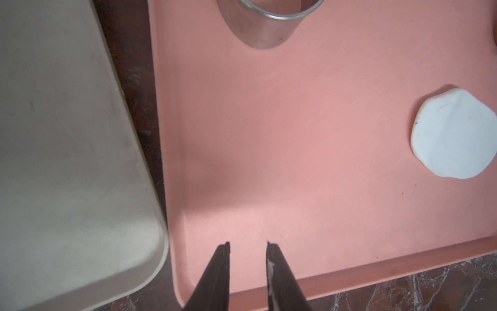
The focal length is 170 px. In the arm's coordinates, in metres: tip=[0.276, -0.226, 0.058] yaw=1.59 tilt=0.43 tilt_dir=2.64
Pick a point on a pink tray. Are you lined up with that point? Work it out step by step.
Pink tray: pixel (292, 165)
Spot straight below the gripper: (234, 216)
Offset right in the image ≈ 0.049 m
Offset up in the image ≈ 0.036 m
Image right, in the arm's axes = (cos(yaw), sin(yaw)) = (cos(1.59), sin(1.59)) = (-0.019, 1.000)
Image up, in the arm's axes = (-sin(yaw), cos(yaw)) = (-1.000, -0.019)
Move = offset right · image right + offset up · image up = 0.049 · (-0.019, 1.000) + 0.036 · (-1.000, -0.019) = (-0.037, 0.048) m
Target = tip + move = (0.276, -0.226) + (-0.037, 0.048) = (0.239, -0.178) m
Distance to move = √((-0.037)² + 0.048²) = 0.061 m
Lined up (within 0.02 m)? 0.061 ≥ 0.02, so no
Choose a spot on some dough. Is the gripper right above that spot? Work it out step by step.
Dough: pixel (453, 114)
Spot straight below the gripper: (234, 216)
Offset right in the image ≈ 0.210 m
Offset up in the image ≈ 0.077 m
Image right, in the arm's axes = (cos(yaw), sin(yaw)) = (cos(1.59), sin(1.59)) = (-0.019, 1.000)
Image up, in the arm's axes = (-sin(yaw), cos(yaw)) = (-1.000, -0.019)
Move = offset right · image right + offset up · image up = 0.210 · (-0.019, 1.000) + 0.077 · (-1.000, -0.019) = (-0.081, 0.209) m
Target = tip + move = (0.276, -0.226) + (-0.081, 0.209) = (0.195, -0.017) m
Distance to move = √((-0.081)² + 0.209²) = 0.224 m
Lined up (within 0.02 m)? 0.224 ≥ 0.02, so no
